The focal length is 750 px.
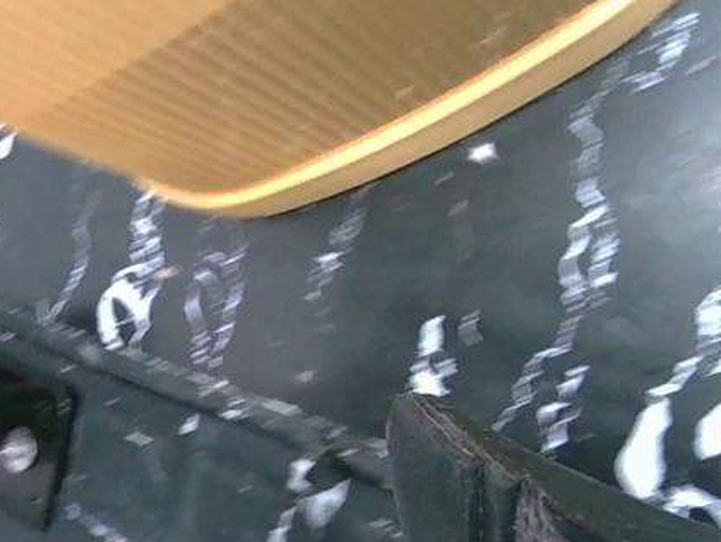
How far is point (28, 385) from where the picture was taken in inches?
12.48

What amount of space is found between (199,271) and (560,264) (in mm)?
132

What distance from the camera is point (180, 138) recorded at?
208mm

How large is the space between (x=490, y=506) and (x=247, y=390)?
0.591ft

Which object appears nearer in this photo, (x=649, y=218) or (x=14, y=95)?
(x=14, y=95)

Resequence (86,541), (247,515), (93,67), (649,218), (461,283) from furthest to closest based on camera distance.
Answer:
(86,541), (247,515), (461,283), (649,218), (93,67)

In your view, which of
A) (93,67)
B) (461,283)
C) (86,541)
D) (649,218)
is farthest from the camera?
(86,541)

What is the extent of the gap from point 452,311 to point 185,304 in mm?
107

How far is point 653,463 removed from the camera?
8.35 inches

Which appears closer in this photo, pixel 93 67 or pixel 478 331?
pixel 93 67

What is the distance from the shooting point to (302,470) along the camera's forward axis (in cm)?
25.7

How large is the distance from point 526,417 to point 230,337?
0.110 m

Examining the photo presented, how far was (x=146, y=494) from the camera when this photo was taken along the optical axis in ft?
0.940

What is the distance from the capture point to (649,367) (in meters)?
0.215

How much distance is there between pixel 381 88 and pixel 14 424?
230 millimetres

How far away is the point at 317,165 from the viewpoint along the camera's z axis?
0.790 feet

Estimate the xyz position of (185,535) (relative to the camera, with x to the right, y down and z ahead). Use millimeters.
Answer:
(-67, 103, 276)

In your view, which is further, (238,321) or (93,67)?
(238,321)

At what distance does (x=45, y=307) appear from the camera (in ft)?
1.057

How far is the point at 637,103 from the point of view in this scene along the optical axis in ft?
0.733

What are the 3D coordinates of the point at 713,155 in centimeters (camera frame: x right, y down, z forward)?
(9.0, -2.9, 21.4)

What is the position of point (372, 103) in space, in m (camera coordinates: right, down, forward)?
(0.002, -0.047, 0.216)

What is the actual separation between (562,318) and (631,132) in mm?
54
